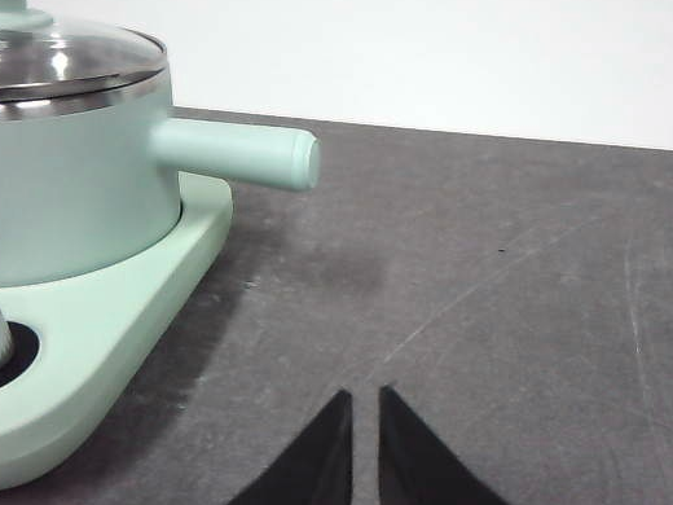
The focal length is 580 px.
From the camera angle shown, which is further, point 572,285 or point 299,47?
point 299,47

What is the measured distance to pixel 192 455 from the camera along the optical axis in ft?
0.883

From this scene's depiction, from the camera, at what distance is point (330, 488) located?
3.47 inches

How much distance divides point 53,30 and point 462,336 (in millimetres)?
278

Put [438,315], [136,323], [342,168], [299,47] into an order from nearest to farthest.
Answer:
[136,323], [438,315], [342,168], [299,47]

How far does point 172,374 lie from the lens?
0.316 meters

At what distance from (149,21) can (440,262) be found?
497 millimetres

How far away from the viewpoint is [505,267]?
0.429 meters

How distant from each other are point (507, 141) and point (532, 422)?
46.1 cm

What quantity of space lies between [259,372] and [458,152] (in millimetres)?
415

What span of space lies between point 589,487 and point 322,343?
0.158 m

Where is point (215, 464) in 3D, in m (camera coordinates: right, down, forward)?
(-0.055, 0.096, 0.265)

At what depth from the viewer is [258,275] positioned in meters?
0.407

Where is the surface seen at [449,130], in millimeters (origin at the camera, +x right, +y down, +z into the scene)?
(140, -151, 718)

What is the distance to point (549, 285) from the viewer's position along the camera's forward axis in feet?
1.342

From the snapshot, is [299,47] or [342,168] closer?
[342,168]

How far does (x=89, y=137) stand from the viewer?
27.3 centimetres

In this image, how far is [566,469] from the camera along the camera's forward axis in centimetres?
26.8

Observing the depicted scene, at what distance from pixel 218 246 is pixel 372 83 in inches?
15.96

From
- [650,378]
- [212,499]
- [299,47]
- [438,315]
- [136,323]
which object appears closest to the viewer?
[212,499]

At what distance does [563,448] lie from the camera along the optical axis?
0.913 feet

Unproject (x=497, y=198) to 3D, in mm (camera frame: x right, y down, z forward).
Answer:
(151, -50, 541)
